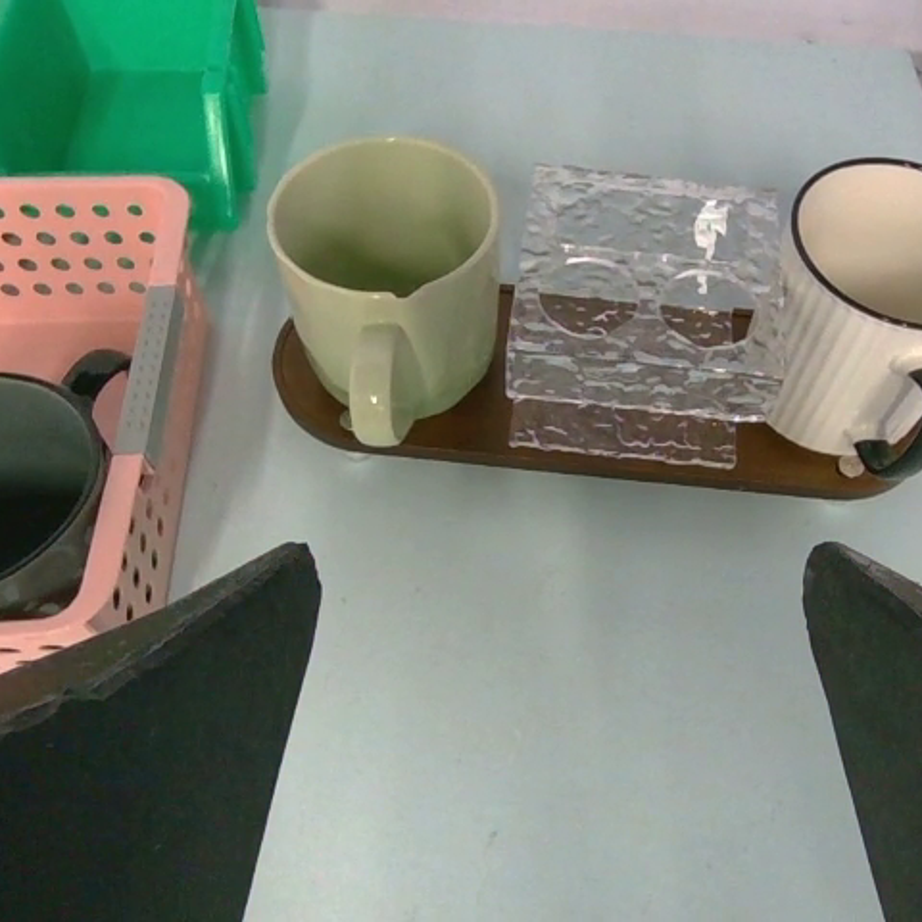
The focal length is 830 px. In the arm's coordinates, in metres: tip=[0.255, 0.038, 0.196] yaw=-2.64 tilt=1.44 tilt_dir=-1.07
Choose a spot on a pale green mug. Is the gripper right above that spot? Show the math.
Pale green mug: pixel (381, 212)
Going straight down, the gripper lands at: (545, 777)
Offset right in the image ≈ -0.073 m
Offset up in the image ≈ 0.211 m
Image right, in the arm's axes = (cos(yaw), sin(yaw)) = (cos(-2.64), sin(-2.64)) = (-0.877, -0.481)
Image up, in the arm's axes = (-sin(yaw), cos(yaw)) = (0.481, -0.877)
Move = offset right × image right + offset up × image up = -0.073 × (-0.877, -0.481) + 0.211 × (0.481, -0.877) = (0.166, -0.150) m
Goal = tip + move = (0.255, 0.038) + (0.166, -0.150) = (0.421, -0.112) m
Length of the move = √(0.166² + (-0.150)²) = 0.224 m
Lined up (within 0.02 m)? 0.224 ≥ 0.02, so no
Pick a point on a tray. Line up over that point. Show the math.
Tray: pixel (460, 436)
Going straight down, the gripper lands at: (545, 777)
Offset right in the image ≈ -0.039 m
Offset up in the image ≈ 0.137 m
Image right, in the arm's axes = (cos(yaw), sin(yaw)) = (cos(-2.64), sin(-2.64)) = (-0.877, -0.481)
Image up, in the arm's axes = (-sin(yaw), cos(yaw)) = (0.481, -0.877)
Move = offset right × image right + offset up × image up = -0.039 × (-0.877, -0.481) + 0.137 × (0.481, -0.877) = (0.100, -0.101) m
Goal = tip + move = (0.255, 0.038) + (0.100, -0.101) = (0.355, -0.063) m
Length of the move = √(0.100² + (-0.101)²) = 0.142 m
Lined up before the move (within 0.02 m)? 0.142 ≥ 0.02, so no
